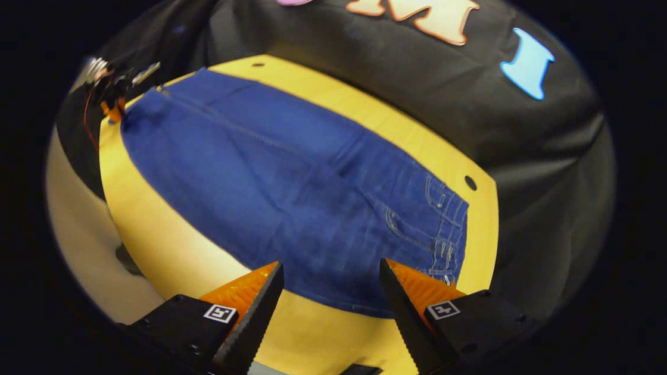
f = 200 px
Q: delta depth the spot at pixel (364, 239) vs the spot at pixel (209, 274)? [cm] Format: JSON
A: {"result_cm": 8.2}
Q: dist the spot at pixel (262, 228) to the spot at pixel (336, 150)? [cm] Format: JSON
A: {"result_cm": 22.0}
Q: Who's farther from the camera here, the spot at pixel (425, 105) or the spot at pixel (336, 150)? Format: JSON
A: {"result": "spot at pixel (425, 105)"}
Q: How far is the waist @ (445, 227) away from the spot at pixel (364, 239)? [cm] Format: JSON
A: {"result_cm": 16.3}
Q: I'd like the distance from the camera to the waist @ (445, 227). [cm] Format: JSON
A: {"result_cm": 30.0}
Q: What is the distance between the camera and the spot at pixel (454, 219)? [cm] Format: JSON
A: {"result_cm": 31.5}
